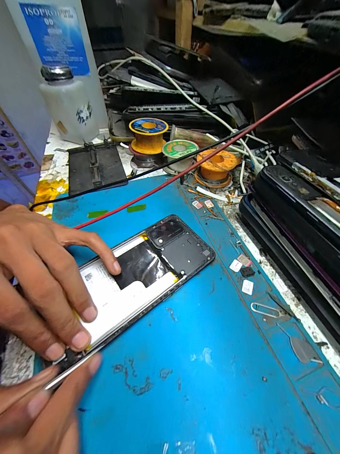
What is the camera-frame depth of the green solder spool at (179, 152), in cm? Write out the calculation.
Edges: (161, 149), (198, 149)
Physical span across the view ≈ 5.6 cm
Span in the image = 198 − 161 = 37 px
Focal length ≈ 170 px
Depth = focal length × physical span / span in the image = 170 × 5.6 / 37 = 25.7 cm
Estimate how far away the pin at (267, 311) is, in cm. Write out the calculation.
Edges: (250, 305), (283, 316)
Physical span across the view ≈ 2.9 cm
Span in the image = √((283 − 250)² + (316 − 305)²) = 35 px
Depth = focal length × physical span / span in the image = 170 × 2.9 / 35 = 14.1 cm
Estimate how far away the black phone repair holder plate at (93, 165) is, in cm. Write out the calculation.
Edges: (68, 188), (125, 173)
Physical span across the view ≈ 9.2 cm
Span in the image = √((125 − 68)² + (188 − 173)²) = 59 px
Depth = focal length × physical span / span in the image = 170 × 9.2 / 59 = 26.5 cm
